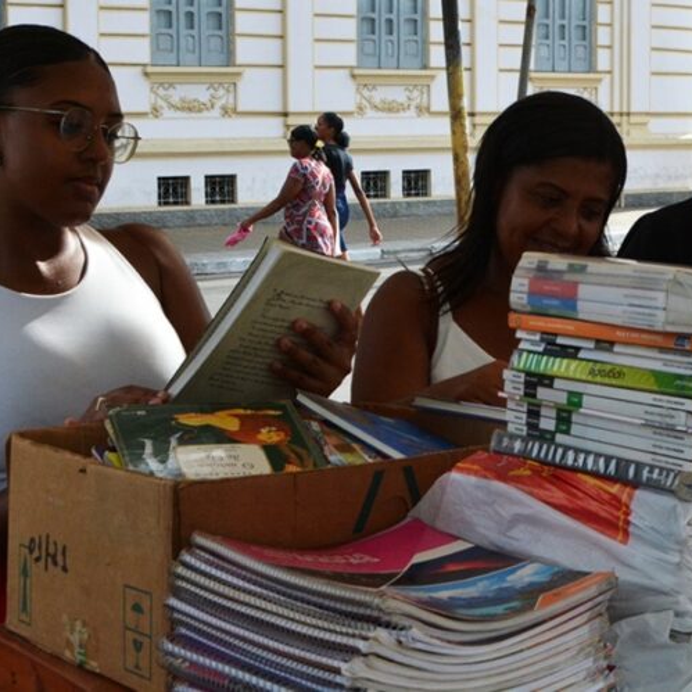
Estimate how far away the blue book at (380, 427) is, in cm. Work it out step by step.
Edges: (296, 398), (449, 449)
Actual size ≈ 21.4 cm
Size in pixels = √((449 − 296)² + (449 − 398)²) = 161 px
Focal length ≈ 1680 px
Distance from the camera = focal length × actual size ÷ size in pixels = 1680 × 21.4 ÷ 161 = 223.3 cm
